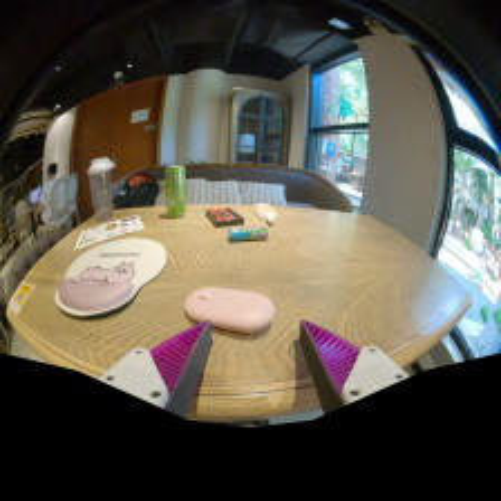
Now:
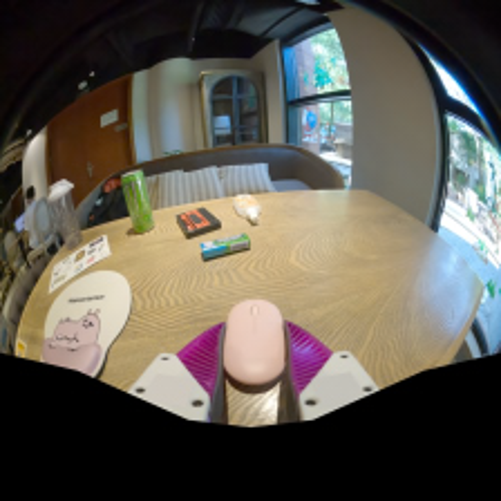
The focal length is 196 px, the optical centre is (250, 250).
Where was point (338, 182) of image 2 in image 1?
[347, 208]
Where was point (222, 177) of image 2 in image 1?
[242, 191]
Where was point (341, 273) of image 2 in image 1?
[336, 263]
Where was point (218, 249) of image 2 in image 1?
[243, 234]
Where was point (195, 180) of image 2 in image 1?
[217, 189]
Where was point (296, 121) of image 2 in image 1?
[316, 149]
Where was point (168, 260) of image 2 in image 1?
[199, 238]
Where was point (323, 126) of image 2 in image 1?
[341, 156]
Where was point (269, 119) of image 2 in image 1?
[291, 144]
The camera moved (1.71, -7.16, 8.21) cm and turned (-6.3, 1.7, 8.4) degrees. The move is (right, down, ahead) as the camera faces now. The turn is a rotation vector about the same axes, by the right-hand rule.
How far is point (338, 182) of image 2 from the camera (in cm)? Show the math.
In image 1: (347, 208)
Lens distortion: too large to triangulate
Depth by eye ≈ 101.2 cm
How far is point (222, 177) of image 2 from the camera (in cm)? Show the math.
In image 1: (242, 191)
Lens distortion: small
Corrected for the turn = (242, 191) rotated by (6.3, -1.7, -8.4) degrees = (225, 169)
Shift in y = 169 - 177 = -8 px, too small to triangulate
Depth by eye ≈ 122.4 cm
